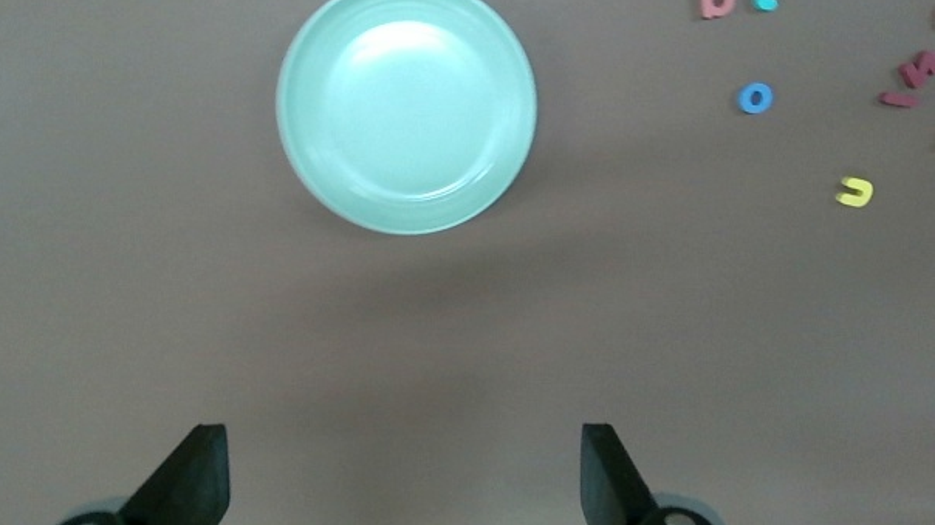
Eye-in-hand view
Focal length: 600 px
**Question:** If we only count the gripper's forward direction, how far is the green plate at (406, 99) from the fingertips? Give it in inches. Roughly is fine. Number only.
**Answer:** 13

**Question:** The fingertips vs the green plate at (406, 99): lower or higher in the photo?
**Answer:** lower

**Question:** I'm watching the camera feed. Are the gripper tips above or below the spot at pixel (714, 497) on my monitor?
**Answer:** above

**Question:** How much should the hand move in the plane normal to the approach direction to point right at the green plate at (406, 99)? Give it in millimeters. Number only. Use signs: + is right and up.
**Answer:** [-21, 123]

